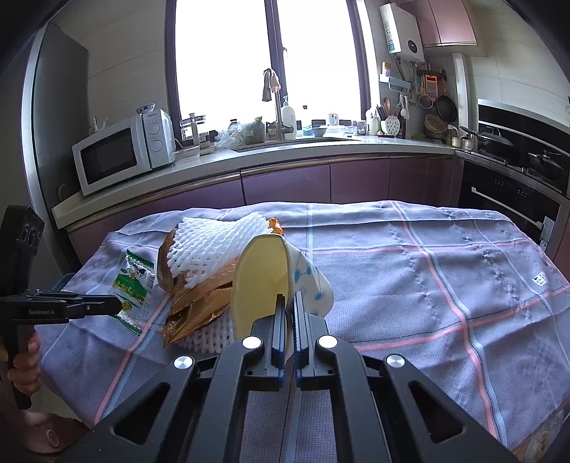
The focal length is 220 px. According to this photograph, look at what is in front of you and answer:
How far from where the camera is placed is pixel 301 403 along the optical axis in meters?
0.13

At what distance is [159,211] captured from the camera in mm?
626

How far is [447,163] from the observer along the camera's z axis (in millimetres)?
1060

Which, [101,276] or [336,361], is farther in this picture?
[101,276]

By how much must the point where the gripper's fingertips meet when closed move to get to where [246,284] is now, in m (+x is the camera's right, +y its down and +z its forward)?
(-0.026, -0.013, 0.003)

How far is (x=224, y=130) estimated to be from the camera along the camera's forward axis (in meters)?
1.09

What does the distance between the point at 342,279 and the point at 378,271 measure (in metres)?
0.05

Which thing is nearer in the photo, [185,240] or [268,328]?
[268,328]

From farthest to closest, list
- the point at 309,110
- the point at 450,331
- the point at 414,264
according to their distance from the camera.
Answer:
the point at 309,110, the point at 414,264, the point at 450,331

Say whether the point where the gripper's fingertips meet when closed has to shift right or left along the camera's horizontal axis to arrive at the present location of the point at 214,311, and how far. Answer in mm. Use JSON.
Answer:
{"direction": "left", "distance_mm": 63}

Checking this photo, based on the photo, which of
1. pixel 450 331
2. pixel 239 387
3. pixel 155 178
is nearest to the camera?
pixel 239 387

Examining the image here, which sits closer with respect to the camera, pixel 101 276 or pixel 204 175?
pixel 101 276

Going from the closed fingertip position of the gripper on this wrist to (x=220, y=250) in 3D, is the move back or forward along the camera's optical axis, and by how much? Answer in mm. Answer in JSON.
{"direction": "forward", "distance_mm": 57}

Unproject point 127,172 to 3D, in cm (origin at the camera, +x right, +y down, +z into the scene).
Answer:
(-64.0, -30.0, 67.1)

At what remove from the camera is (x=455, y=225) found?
308mm

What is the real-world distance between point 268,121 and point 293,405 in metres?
1.22

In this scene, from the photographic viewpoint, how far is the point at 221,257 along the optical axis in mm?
183

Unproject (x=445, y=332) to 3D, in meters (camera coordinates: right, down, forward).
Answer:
(0.150, 0.081, 0.155)

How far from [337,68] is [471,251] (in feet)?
5.41

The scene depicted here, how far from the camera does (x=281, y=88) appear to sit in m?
1.14

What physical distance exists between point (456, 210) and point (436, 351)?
0.34m

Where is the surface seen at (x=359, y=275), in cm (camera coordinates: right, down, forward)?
(8.6, 3.3, 24.6)

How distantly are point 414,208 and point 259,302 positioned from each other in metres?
0.36

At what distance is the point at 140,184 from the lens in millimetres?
566

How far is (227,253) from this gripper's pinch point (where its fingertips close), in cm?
8.2

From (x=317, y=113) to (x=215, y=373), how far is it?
1431mm

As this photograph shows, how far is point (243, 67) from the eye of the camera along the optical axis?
101.0 cm
